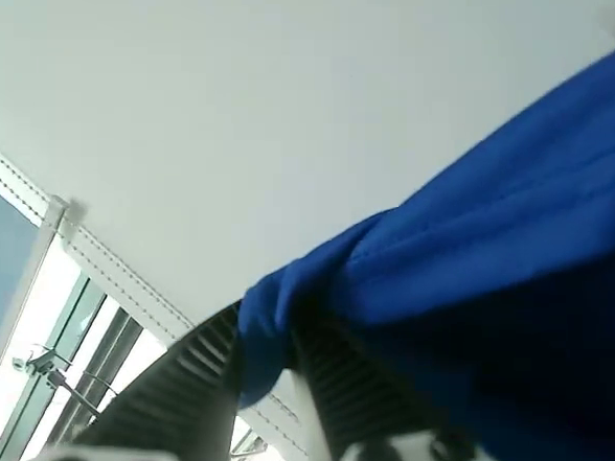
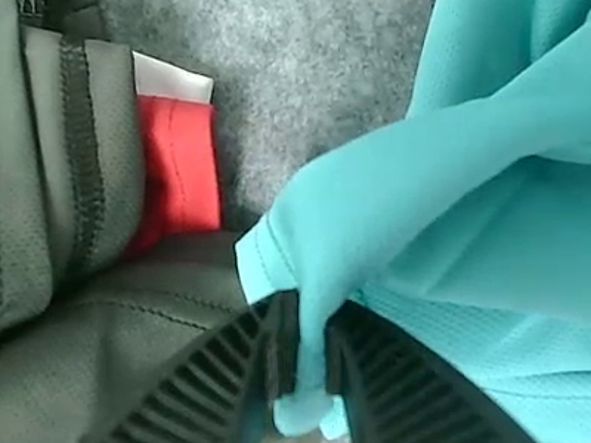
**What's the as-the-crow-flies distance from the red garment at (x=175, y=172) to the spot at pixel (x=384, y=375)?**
9.7 cm

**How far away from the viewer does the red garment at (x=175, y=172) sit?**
18.3 cm

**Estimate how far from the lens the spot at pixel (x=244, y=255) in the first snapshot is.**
58.4 cm

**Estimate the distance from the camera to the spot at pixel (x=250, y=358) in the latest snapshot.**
11.0 cm

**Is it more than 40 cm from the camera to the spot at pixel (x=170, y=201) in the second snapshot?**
nope

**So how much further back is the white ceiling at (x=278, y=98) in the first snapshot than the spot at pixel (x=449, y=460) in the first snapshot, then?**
44.9 cm

